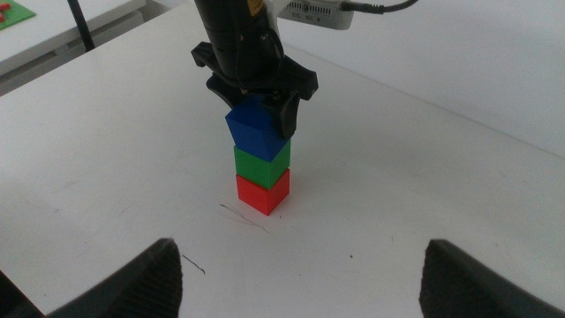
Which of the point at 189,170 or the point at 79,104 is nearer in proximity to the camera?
the point at 189,170

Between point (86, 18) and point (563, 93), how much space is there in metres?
0.901

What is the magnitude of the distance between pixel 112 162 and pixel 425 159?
467mm

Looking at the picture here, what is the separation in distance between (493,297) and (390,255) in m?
0.425

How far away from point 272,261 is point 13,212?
0.348 m

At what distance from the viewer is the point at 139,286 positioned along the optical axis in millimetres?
87

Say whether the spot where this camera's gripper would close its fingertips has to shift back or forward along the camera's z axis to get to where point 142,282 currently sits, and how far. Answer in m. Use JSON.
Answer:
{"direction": "back", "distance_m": 0.030}

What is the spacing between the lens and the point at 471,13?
1.860 ft

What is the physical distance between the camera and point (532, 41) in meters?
0.539

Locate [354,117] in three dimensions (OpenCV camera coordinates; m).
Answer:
(0.131, -0.073, 0.667)

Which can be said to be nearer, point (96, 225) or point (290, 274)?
point (290, 274)

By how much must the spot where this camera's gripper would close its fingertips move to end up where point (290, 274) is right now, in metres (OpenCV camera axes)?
(0.009, 0.102, 0.352)

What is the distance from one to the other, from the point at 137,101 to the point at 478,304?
2.209 ft

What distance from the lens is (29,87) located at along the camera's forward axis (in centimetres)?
70.7

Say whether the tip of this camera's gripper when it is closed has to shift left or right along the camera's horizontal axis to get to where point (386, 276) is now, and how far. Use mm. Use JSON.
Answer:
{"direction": "right", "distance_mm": 122}

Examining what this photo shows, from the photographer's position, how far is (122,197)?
0.546 metres

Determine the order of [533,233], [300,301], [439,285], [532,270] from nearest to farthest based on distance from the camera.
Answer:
[439,285]
[300,301]
[532,270]
[533,233]

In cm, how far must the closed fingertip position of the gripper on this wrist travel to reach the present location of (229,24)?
24.3

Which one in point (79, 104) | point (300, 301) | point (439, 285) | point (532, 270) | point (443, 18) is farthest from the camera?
point (79, 104)

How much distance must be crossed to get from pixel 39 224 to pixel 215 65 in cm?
32.4

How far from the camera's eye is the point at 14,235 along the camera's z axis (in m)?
0.503

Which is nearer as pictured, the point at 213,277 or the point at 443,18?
the point at 213,277

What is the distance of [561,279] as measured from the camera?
0.469 m

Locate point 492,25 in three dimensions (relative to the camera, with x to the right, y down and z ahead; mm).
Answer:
(301, -189, 559)

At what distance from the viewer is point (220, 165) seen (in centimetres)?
58.8

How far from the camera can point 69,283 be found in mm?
461

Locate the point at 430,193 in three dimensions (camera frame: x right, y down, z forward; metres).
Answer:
(0.214, 0.045, 0.557)
